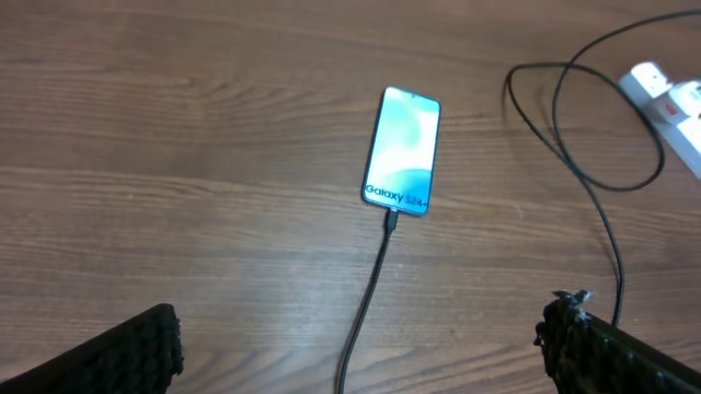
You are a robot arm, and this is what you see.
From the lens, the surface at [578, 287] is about 16 in away.
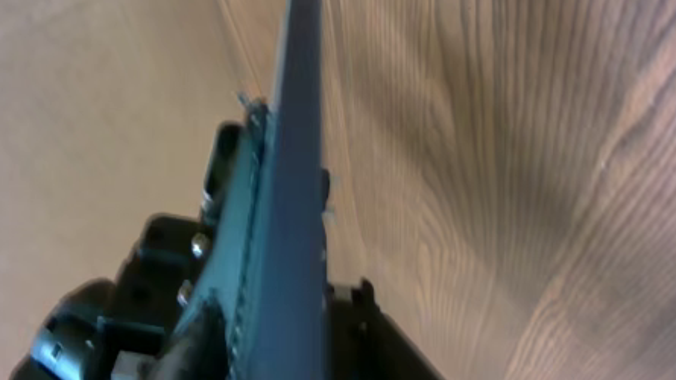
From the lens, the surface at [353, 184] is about 21 in away.
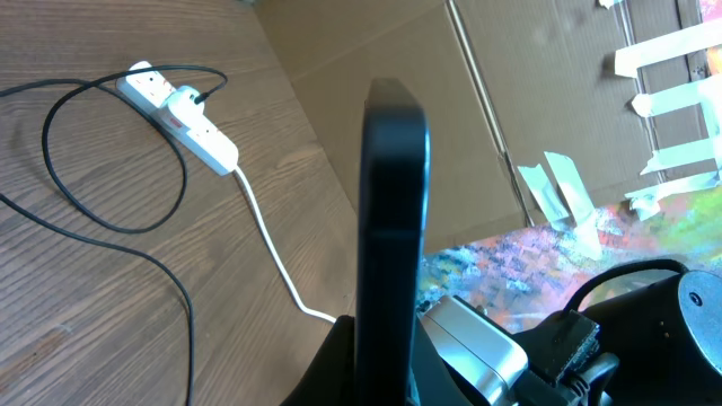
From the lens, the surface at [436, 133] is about 37 in away.
